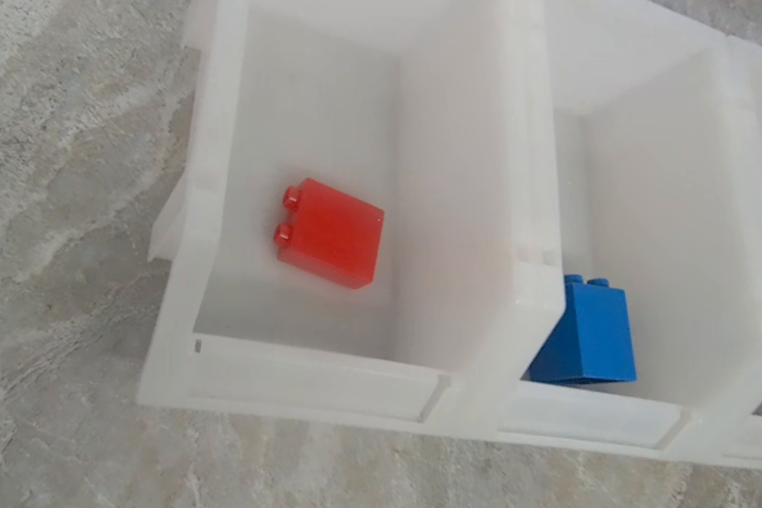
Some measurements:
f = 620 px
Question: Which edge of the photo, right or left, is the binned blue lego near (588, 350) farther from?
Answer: left

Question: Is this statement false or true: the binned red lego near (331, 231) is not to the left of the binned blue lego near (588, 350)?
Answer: false

